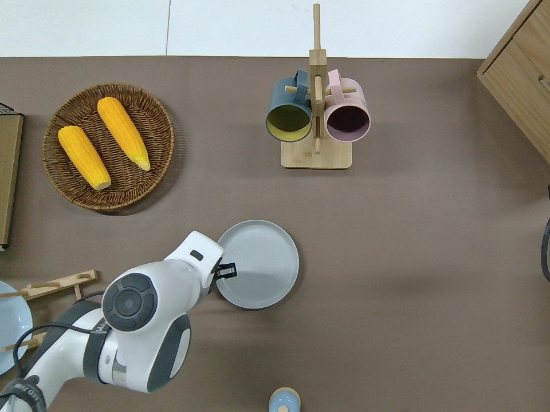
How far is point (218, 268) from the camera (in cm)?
73.5
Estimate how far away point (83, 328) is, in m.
0.533
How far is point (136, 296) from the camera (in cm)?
49.3
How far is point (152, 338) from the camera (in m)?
0.514
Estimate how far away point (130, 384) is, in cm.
52.3
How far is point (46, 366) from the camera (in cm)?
49.4
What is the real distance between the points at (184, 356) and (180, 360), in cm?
1.2
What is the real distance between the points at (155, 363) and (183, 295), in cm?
9.2
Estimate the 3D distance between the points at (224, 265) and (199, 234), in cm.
14.6
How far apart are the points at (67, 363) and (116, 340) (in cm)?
8.4
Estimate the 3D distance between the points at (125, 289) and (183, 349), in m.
0.134
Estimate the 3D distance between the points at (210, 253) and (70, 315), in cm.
20.2
